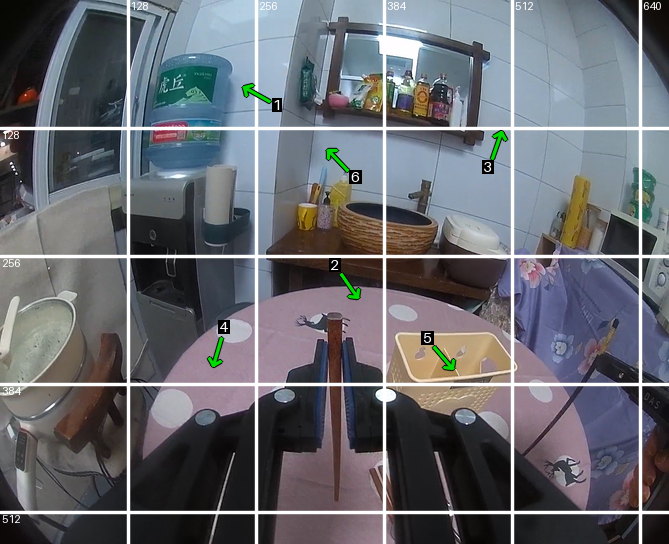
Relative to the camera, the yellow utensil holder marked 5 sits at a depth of 0.262 metres.
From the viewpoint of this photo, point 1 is 0.665 metres away.
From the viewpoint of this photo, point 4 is 0.376 metres away.
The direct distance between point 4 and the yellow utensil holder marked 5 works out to 0.359 metres.
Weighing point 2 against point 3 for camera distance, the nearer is point 2.
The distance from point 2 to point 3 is 1.094 metres.
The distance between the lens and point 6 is 1.097 metres.
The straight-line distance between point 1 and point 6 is 0.520 metres.
